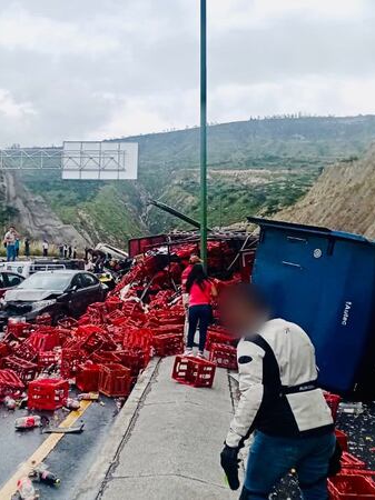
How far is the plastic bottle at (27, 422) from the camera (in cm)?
677.3
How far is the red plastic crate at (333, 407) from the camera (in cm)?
724.8
